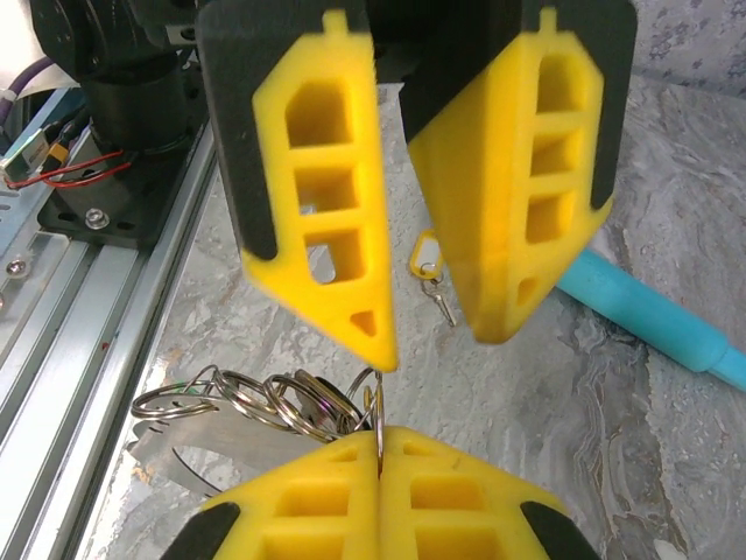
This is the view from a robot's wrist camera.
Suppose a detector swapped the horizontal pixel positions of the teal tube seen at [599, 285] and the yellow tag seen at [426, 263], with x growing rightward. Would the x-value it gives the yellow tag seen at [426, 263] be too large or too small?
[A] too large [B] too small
A
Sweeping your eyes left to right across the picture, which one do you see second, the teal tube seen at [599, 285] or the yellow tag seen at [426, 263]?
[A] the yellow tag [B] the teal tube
B
